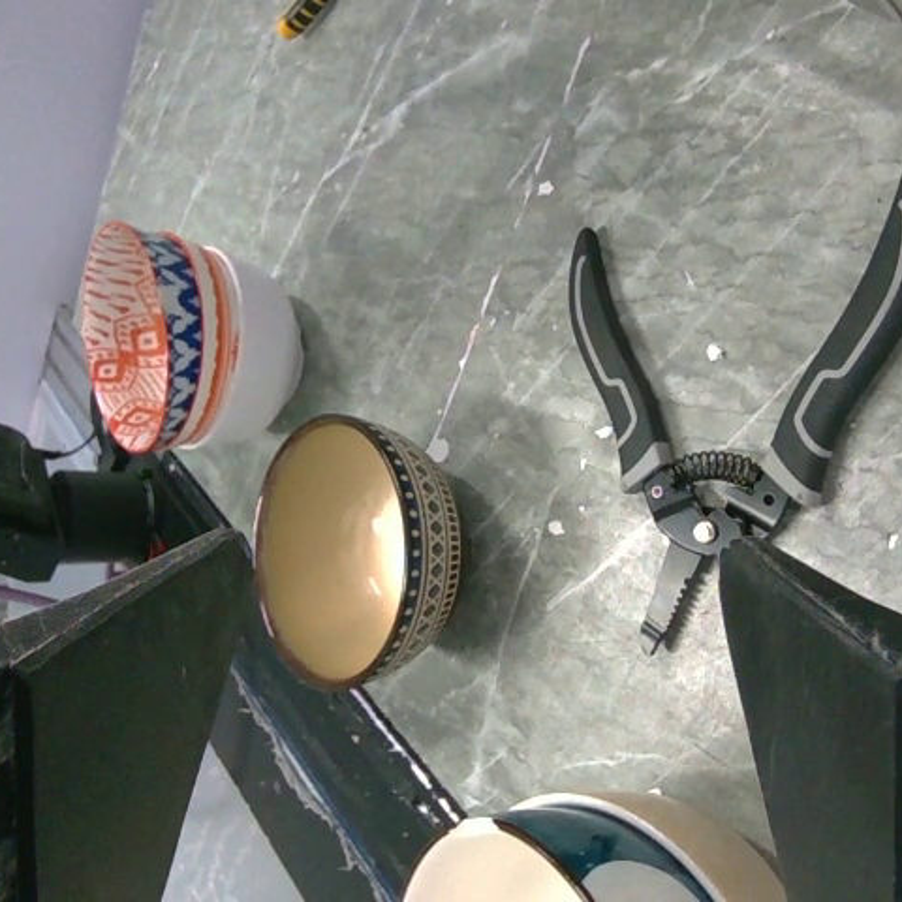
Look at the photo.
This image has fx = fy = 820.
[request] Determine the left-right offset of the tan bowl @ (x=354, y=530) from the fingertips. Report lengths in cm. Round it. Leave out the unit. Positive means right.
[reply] -7
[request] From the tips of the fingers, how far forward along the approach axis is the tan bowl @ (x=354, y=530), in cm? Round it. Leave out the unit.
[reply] 13
